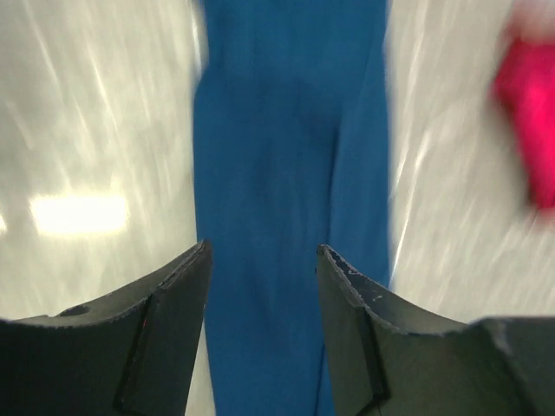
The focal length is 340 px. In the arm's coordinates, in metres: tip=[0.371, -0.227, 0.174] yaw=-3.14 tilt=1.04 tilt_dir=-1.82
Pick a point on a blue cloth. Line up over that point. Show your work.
Blue cloth: pixel (291, 152)
Going straight down, the gripper lands at: (198, 247)
Offset right in the picture ≈ 0.088 m
Offset up in the picture ≈ 0.096 m
Picture right, in the arm's axes = (cos(yaw), sin(yaw)) = (cos(-3.14), sin(-3.14)) = (-1.000, -0.002)
Picture up, in the arm's axes = (-sin(yaw), cos(yaw)) = (0.002, -1.000)
Move = offset right × picture right + offset up × picture up = 0.088 × (-1.000, -0.002) + 0.096 × (0.002, -1.000) = (-0.088, -0.096) m
Target = tip + move = (0.371, -0.227) + (-0.088, -0.096) = (0.283, -0.323) m
Distance to move = √((-0.088)² + (-0.096)²) = 0.130 m
Lined up already (within 0.02 m)? 0.130 ≥ 0.02, so no
